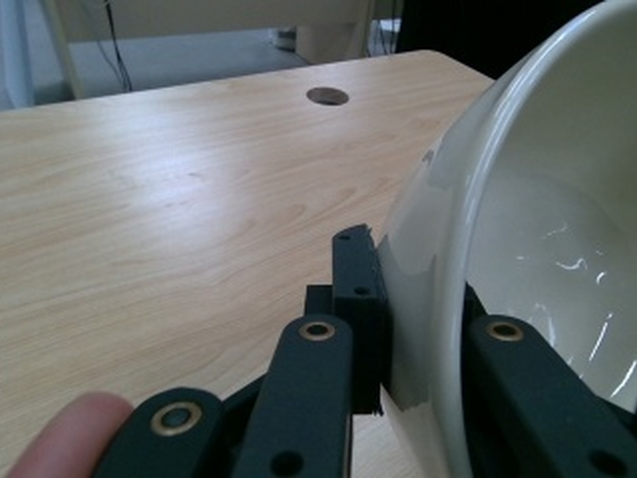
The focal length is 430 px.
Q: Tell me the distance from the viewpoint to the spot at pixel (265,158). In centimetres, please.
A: About 38.6 centimetres.
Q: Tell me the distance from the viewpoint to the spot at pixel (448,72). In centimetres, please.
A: About 58.0 centimetres.
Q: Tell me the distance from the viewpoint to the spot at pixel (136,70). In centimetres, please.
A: About 200.6 centimetres.
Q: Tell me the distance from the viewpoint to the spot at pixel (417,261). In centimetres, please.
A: About 7.6 centimetres.
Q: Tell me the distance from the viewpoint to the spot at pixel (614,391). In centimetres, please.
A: About 13.6 centimetres.
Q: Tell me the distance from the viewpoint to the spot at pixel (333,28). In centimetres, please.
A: About 199.0 centimetres.
